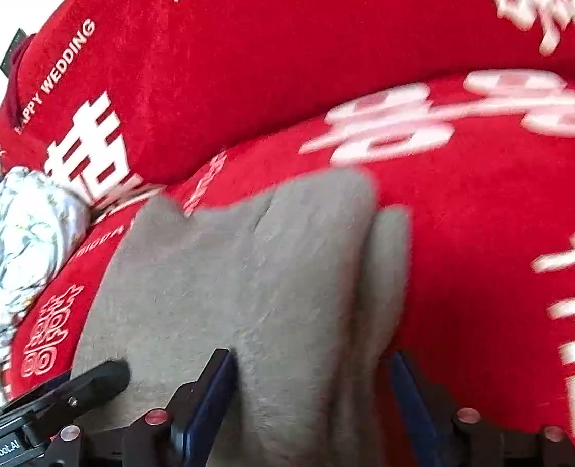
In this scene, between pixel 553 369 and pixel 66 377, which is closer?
pixel 553 369

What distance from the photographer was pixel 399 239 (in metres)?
0.16

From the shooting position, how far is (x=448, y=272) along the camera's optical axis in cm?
15.0

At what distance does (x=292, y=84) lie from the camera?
40.6 centimetres

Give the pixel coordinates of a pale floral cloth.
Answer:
(20, 254)

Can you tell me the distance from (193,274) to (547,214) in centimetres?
21.7

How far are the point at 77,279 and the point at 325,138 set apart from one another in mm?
492

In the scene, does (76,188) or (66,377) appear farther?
(76,188)

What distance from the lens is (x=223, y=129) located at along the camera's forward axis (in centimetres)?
48.5

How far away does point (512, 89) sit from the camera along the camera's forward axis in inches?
11.01

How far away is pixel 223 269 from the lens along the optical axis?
0.549ft

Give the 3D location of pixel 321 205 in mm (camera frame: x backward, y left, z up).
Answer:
(-165, -18, 15)

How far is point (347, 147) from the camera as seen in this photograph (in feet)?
1.02

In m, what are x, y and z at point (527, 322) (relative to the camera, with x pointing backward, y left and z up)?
(-0.111, -0.112, -0.038)

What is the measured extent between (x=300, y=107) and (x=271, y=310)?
0.38m

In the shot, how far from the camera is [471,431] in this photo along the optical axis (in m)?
0.06

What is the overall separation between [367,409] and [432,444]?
1.97 inches

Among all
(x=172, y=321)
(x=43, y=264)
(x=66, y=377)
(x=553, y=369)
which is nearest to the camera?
(x=553, y=369)
